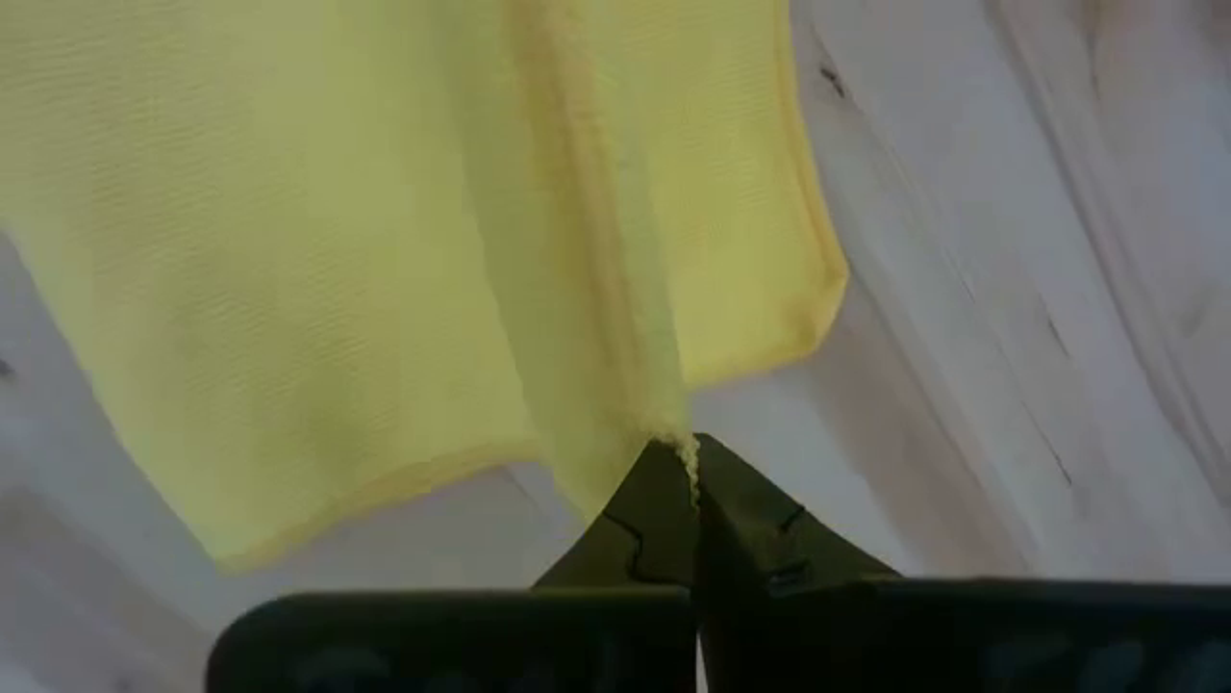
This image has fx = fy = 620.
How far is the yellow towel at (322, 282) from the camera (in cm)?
16.2
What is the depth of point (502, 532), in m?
0.192
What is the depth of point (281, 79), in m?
0.148
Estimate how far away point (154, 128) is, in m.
0.142
